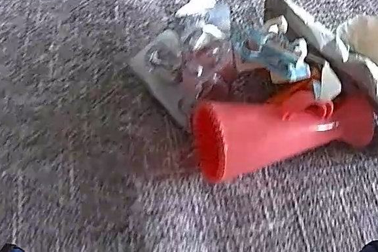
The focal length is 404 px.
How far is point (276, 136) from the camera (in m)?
0.17
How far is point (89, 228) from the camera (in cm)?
17.0
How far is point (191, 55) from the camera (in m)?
0.18
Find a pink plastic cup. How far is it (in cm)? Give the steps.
Position in the image: (274, 131)
Endpoints: (276, 93), (289, 158)
Apparent span = sqrt((289 - 276)^2 + (158 - 93)^2) = 66 px
True span: about 3.0 cm
Distance = focal length * true span / apparent span = 404 * 3.0 / 66 = 18.4 cm
